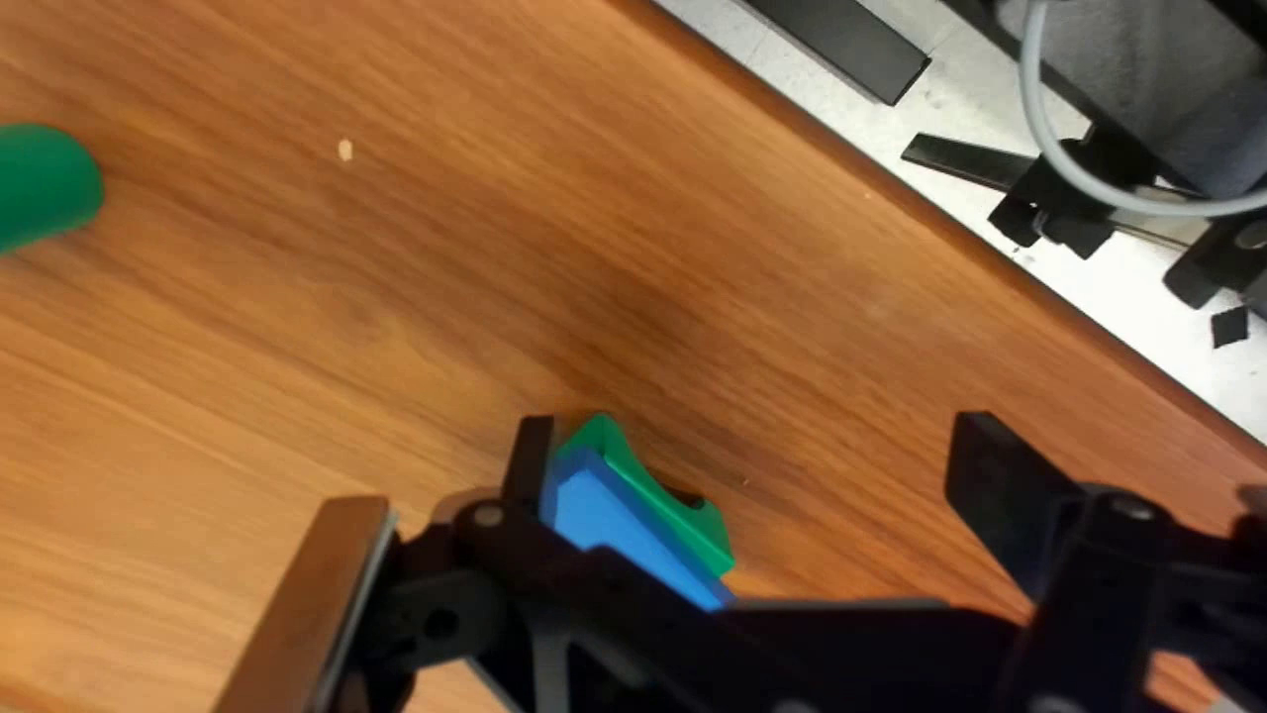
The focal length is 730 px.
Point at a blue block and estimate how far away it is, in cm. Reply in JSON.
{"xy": [603, 514], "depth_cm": 20.2}
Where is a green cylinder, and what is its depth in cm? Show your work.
Pixel: (45, 188)
Opposite edges: (52, 127), (52, 236)
Size in pixels = 236 - 127 = 109 px
Real size: about 2.9 cm
Depth = focal length * real size / size in pixels = 730 * 2.9 / 109 = 19.4 cm
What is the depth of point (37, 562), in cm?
25.4
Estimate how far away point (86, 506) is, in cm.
24.7
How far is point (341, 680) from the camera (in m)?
0.082
